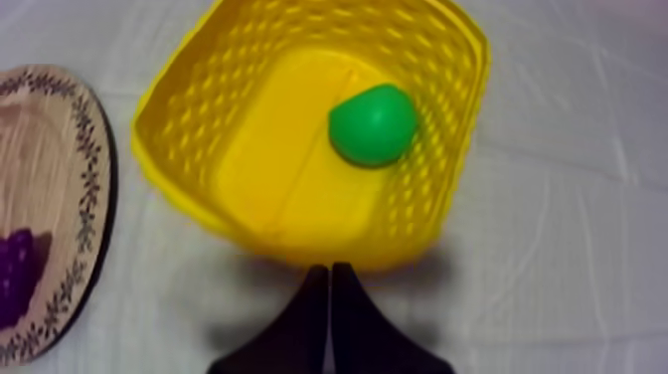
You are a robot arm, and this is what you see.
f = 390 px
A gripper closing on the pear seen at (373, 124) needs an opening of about 6.6 centimetres.
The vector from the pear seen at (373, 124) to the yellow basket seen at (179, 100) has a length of 13.2 centimetres.
